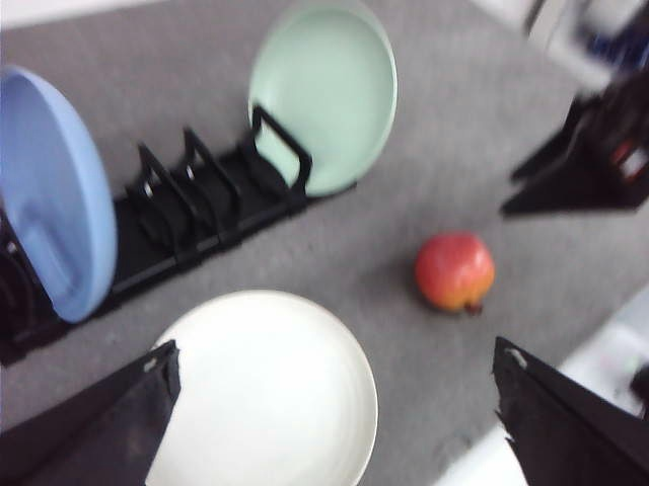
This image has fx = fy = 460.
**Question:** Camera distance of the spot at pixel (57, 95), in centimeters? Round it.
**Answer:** 32 cm.

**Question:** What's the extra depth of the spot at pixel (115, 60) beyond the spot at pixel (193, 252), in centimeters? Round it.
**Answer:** 19 cm.

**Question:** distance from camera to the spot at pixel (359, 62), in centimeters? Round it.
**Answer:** 51 cm.

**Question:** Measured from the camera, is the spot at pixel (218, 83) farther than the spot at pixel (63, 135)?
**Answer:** Yes.

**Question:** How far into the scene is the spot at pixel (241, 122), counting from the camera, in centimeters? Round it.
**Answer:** 63 cm.

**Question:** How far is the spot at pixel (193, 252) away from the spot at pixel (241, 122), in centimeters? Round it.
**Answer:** 24 cm.

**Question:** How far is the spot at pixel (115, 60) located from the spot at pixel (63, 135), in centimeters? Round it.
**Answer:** 42 cm.

